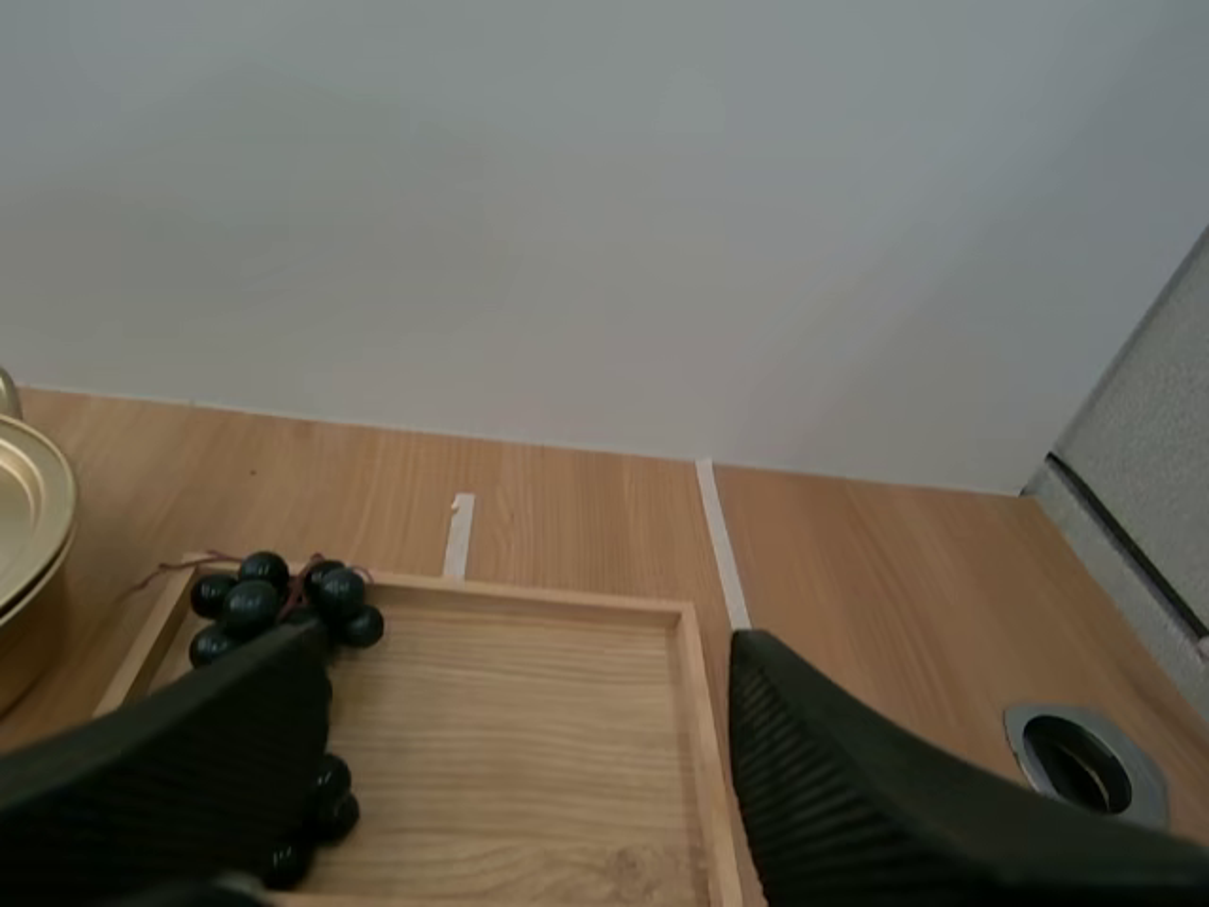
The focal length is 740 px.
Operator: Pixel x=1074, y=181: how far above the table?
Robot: 23.0 centimeters
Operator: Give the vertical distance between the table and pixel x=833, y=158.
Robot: 22.0 centimeters
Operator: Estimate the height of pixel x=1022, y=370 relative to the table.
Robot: 10.6 centimeters
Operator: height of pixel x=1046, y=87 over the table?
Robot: 27.4 centimeters
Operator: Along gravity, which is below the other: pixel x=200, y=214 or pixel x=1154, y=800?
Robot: pixel x=1154, y=800
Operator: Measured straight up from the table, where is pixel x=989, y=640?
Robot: 0.0 centimeters
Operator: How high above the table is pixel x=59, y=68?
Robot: 20.2 centimeters
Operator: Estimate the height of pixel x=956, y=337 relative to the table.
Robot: 12.4 centimeters
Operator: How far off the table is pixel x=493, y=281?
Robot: 11.9 centimeters
